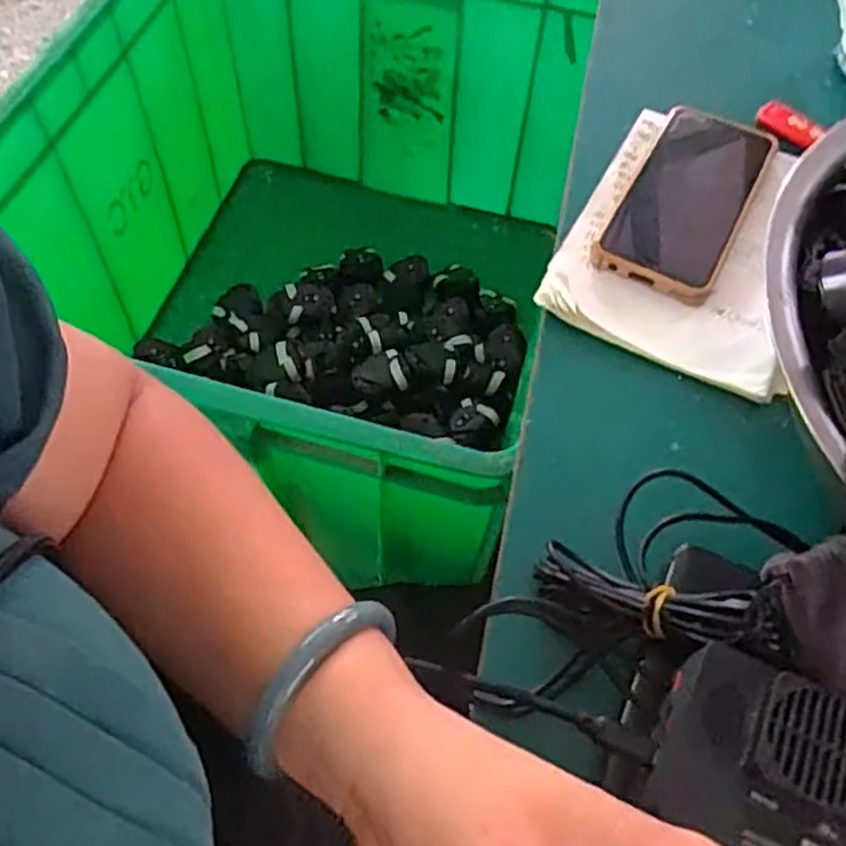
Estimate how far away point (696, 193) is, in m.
0.516
